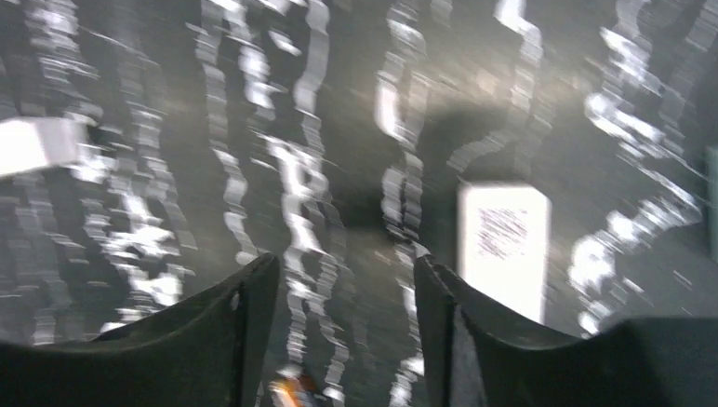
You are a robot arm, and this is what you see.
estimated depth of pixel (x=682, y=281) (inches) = 7.5
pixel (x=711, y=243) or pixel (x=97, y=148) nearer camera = pixel (x=711, y=243)
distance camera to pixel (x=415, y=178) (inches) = 8.1
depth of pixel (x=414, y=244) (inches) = 8.4
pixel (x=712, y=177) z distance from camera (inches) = 7.1
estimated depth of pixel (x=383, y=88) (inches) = 7.9
